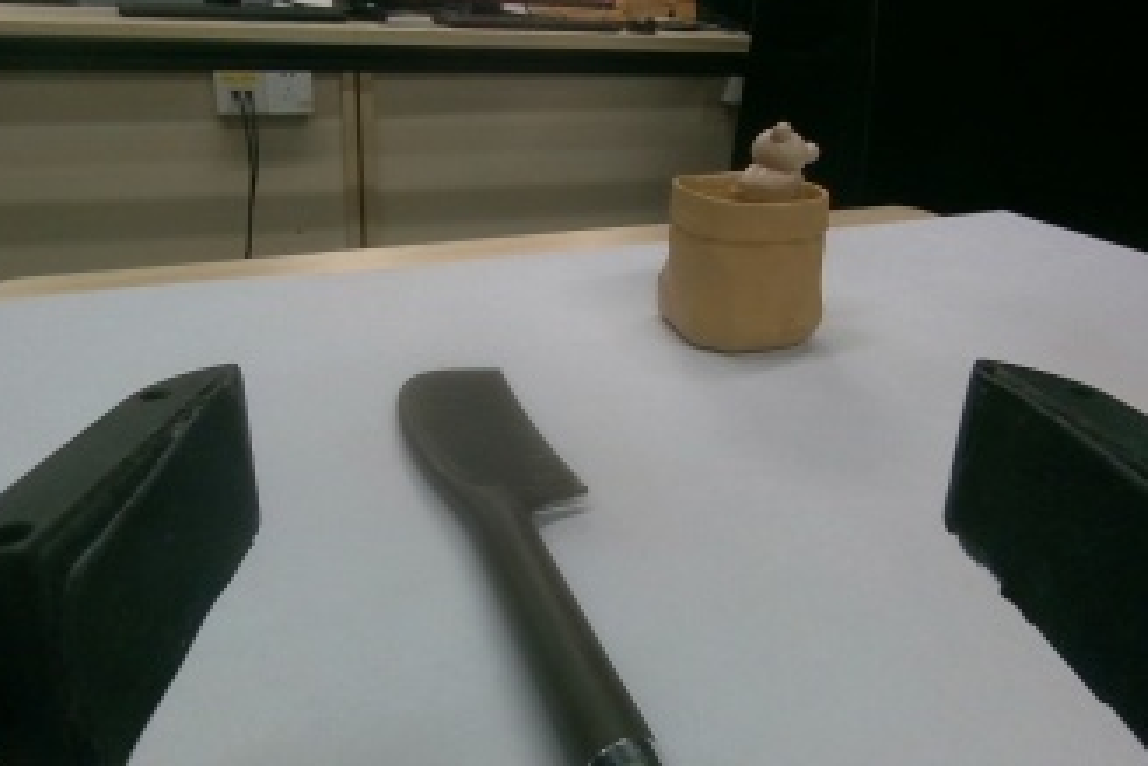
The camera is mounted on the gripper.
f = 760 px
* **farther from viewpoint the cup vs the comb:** The cup.
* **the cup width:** 7.3 centimetres.
